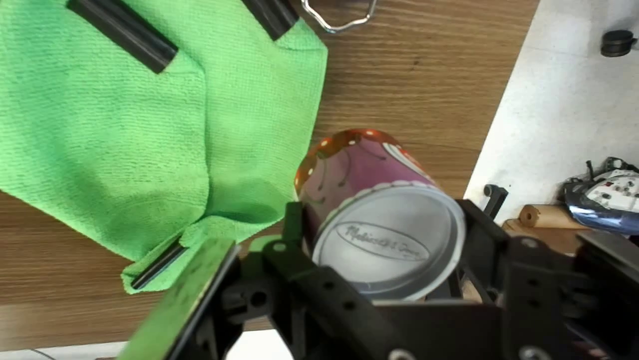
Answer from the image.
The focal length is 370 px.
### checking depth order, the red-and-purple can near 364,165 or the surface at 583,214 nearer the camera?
the red-and-purple can near 364,165

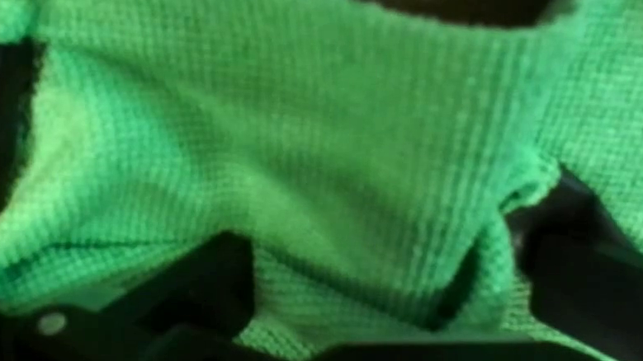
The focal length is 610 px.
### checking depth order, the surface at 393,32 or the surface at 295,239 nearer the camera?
the surface at 393,32

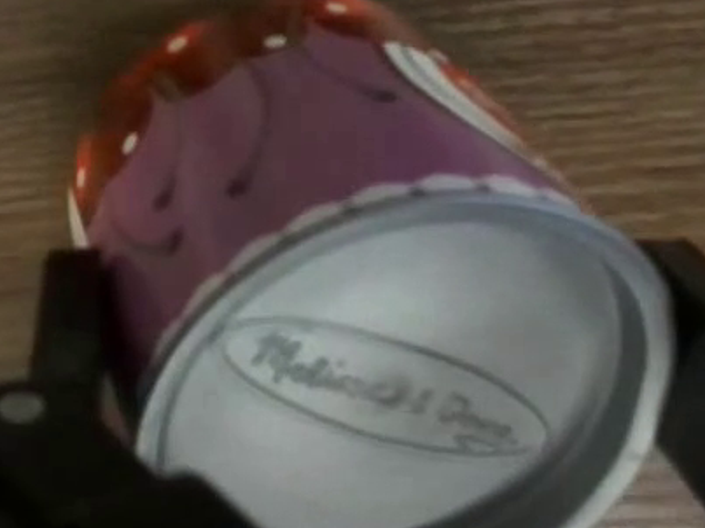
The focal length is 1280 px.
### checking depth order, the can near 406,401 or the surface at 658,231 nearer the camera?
the can near 406,401

